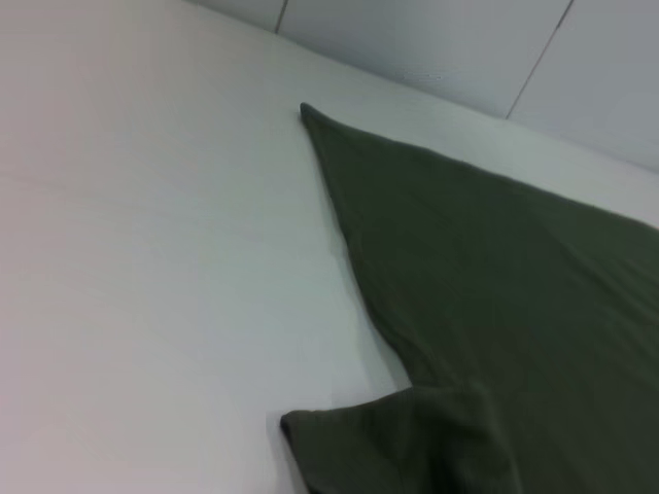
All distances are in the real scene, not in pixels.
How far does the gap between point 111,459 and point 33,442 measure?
0.98 inches

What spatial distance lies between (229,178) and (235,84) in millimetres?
221

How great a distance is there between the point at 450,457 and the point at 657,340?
28.2cm

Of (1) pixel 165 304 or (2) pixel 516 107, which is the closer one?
(1) pixel 165 304

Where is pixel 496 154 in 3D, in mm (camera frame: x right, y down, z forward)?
(217, -121, 787)

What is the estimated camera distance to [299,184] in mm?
465

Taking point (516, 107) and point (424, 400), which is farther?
point (516, 107)

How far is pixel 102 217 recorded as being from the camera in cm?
32.6

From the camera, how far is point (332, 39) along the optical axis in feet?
2.952

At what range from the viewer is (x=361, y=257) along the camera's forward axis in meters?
0.400

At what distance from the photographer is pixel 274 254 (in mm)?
362

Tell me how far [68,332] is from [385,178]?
351 mm

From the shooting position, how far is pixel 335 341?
31.1cm

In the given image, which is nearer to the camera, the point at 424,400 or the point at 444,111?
the point at 424,400

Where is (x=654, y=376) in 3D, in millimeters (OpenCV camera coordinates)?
(214, 81, 410)

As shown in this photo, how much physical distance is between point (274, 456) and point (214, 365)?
0.049 m

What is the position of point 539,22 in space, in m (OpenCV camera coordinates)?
(0.319, -0.339, 0.935)

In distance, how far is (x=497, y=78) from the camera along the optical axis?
970 mm

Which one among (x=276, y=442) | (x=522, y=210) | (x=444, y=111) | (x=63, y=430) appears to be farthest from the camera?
(x=444, y=111)

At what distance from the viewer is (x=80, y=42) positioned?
0.548 meters

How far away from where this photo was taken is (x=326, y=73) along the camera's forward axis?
813mm

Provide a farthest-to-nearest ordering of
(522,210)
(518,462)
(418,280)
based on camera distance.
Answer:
(522,210) → (418,280) → (518,462)

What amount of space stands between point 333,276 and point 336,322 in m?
0.046
